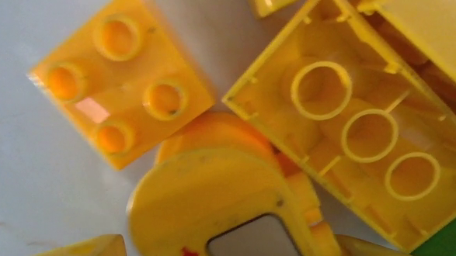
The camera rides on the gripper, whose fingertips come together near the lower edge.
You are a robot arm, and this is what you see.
In the wrist camera image, does the gripper need to move up or down to point straight at the studded yellow brick at pixel [119, 75]?
Answer:
up
Is the studded yellow brick at pixel [119, 75] right of the gripper or left of it?
Answer:
left
For this image, determine the depth of the studded yellow brick at pixel [119, 75]. Use mm.
Answer:
~69 mm
